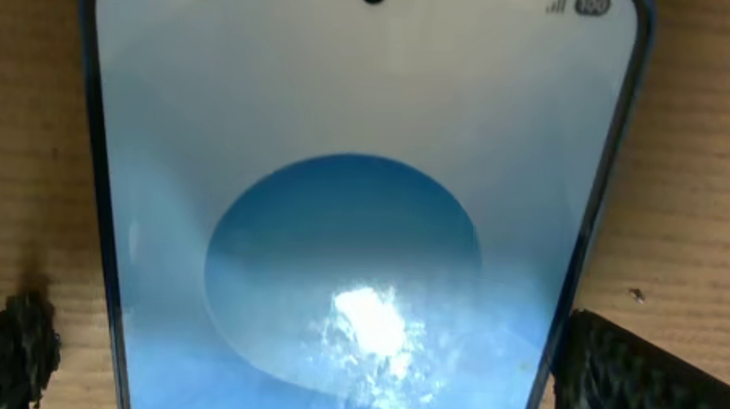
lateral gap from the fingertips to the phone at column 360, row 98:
0.9 cm to the right
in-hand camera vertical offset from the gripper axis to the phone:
4.7 cm up
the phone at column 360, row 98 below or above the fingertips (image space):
above
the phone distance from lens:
7.4 cm
